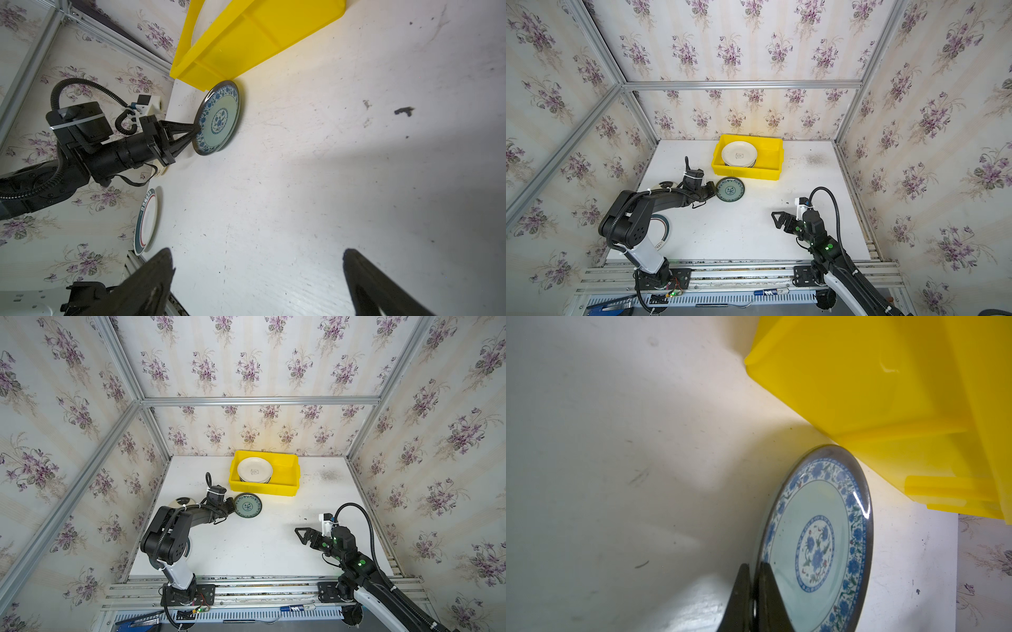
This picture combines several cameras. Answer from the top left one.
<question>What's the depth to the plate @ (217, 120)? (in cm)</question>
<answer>37.2 centimetres</answer>
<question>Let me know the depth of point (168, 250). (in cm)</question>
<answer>9.2 centimetres</answer>
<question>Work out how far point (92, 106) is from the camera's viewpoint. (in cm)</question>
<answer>30.3 centimetres</answer>
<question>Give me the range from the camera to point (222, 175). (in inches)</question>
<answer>12.6 inches</answer>
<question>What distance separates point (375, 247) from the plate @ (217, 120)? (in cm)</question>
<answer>32.2 centimetres</answer>
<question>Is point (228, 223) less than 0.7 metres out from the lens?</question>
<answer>yes</answer>
